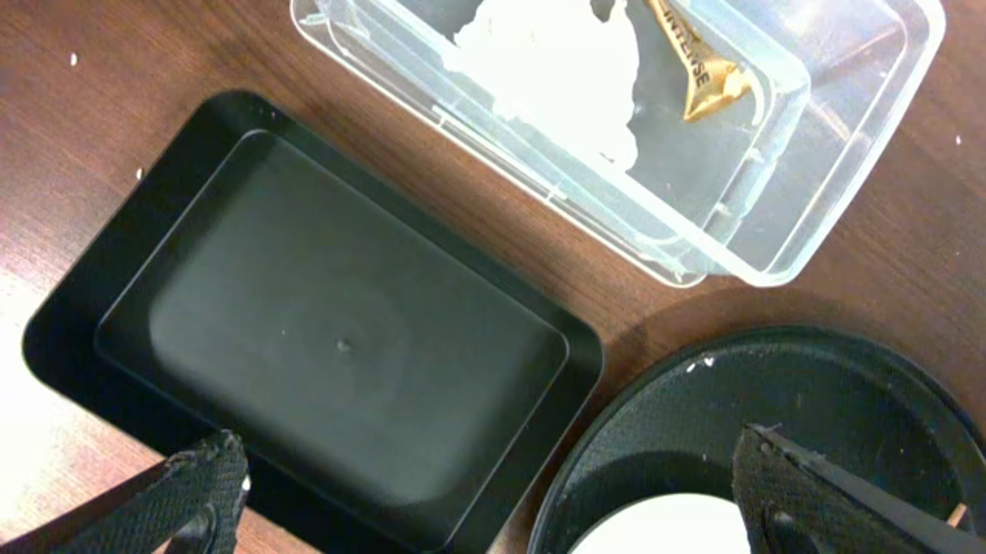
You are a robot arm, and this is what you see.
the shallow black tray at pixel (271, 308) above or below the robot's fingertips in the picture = Above.
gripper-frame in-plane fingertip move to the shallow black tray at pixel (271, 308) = Left by 135 mm; down by 79 mm.
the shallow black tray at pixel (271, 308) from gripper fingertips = 249 mm.
